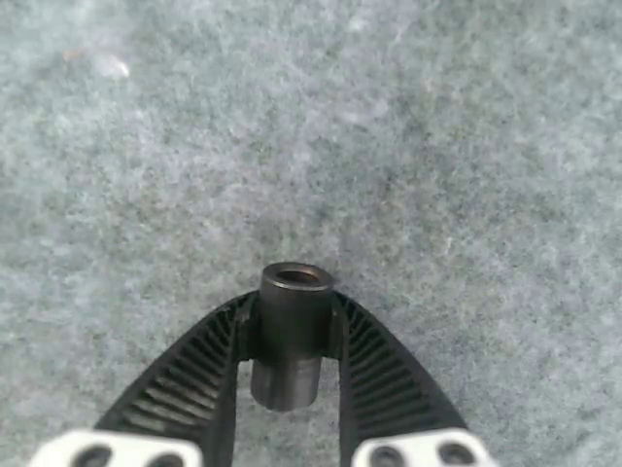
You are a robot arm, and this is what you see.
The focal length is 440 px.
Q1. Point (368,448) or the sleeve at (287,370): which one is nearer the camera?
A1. Point (368,448).

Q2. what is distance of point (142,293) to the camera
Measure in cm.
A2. 11.8 centimeters.

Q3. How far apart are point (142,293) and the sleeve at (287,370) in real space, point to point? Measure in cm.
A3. 4.4 centimeters.

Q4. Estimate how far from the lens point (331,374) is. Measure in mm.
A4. 126 millimeters.

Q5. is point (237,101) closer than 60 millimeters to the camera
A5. No.

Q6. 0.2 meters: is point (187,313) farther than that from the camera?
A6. No.

